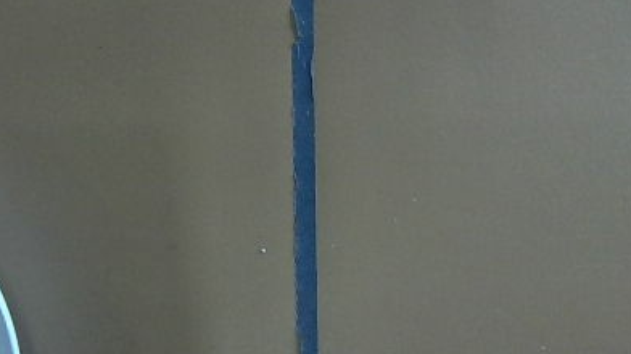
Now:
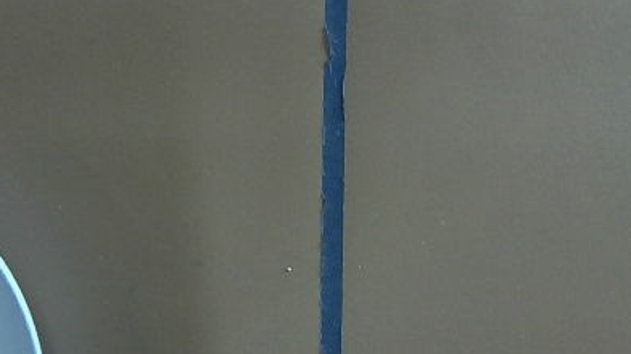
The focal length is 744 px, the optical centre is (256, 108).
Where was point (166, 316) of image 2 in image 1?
[142, 301]
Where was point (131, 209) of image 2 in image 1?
[104, 196]
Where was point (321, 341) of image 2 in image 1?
[297, 322]
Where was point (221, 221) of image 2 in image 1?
[194, 204]
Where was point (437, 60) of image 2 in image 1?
[404, 38]
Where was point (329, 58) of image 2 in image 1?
[296, 39]
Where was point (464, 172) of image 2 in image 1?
[434, 150]
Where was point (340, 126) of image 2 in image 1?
[310, 106]
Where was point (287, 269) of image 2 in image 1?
[261, 251]
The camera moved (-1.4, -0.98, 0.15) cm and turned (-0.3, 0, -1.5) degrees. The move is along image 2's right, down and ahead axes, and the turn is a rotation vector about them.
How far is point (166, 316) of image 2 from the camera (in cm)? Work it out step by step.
Same point in image 1: (142, 301)
Lens distortion: small
Without the rotation = (142, 301) rotated by (0.3, 0, 1.5) degrees = (137, 294)
Shift in x = 137 - 166 = -29 px
Pixels from centre = 137 - 256 = -119 px
Depth = (focal length * move right - pixels from centre * move ahead) / shift = (744 * (-1.4) - (-119) * 0.15) / (-29) = (-1041.6 - (-17.85)) / (-29) = -1023.75 / (-29) = 35.3 cm
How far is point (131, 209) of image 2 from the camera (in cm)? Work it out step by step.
Same point in image 1: (104, 196)
Lens distortion: small
Without the rotation = (104, 196) rotated by (0.3, 0, 1.5) degrees = (102, 188)
Shift in x = 102 - 131 = -29 px
Pixels from centre = 102 - 256 = -154 px
Depth = (focal length * move right - pixels from centre * move ahead) / shift = (744 * (-1.4) - (-154) * 0.15) / (-29) = (-1041.6 - (-23.1)) / (-29) = -1018.5 / (-29) = 35.1 cm
